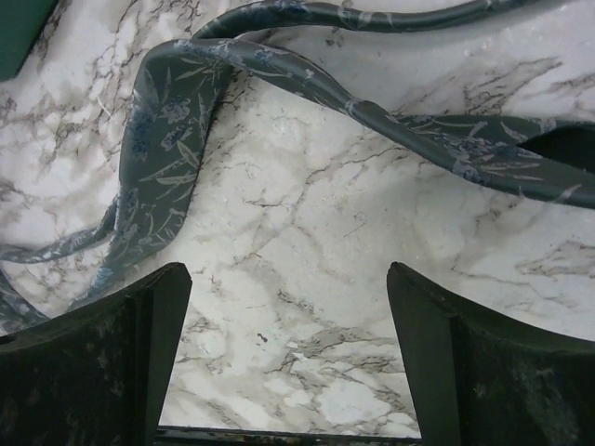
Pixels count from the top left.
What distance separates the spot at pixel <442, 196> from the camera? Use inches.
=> 7.7 inches
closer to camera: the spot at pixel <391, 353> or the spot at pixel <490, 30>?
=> the spot at pixel <490, 30>
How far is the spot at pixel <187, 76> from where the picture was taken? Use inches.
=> 7.3 inches
